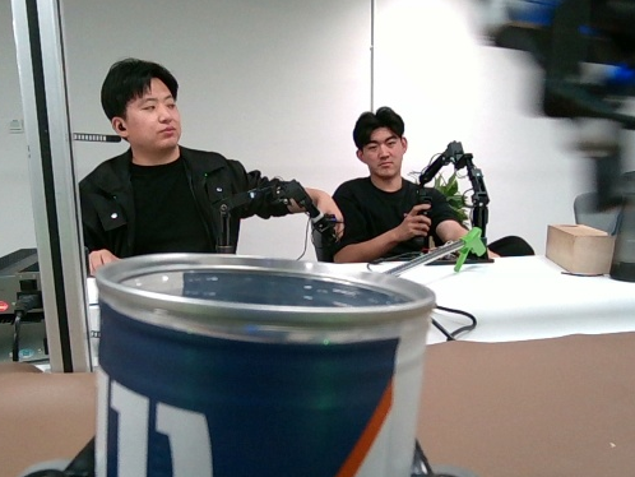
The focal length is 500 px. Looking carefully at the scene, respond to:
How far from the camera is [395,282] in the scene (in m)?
0.134

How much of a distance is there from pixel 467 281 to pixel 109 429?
3.520 feet

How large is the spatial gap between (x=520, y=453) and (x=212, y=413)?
1.343ft

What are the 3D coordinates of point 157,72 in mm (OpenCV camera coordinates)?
(-457, -474, 1413)

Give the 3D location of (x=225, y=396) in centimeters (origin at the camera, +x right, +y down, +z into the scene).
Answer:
(-1.6, 2.7, 8.2)

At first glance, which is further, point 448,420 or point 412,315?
point 448,420

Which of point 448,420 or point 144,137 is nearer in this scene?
point 448,420

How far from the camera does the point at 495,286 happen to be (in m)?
1.045

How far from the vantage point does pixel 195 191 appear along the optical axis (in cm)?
152.0

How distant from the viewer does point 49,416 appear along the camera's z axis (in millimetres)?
444

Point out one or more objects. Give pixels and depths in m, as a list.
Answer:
- can (264, 404): 0.083 m
- white table (543, 296): 0.963 m

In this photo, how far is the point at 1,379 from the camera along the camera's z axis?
20.21 inches

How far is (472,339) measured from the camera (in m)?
0.712

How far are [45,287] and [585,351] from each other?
2.184ft

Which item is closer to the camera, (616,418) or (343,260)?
(616,418)

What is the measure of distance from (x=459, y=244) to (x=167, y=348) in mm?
1151

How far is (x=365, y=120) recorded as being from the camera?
1790 mm

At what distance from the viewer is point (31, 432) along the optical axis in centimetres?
41.9
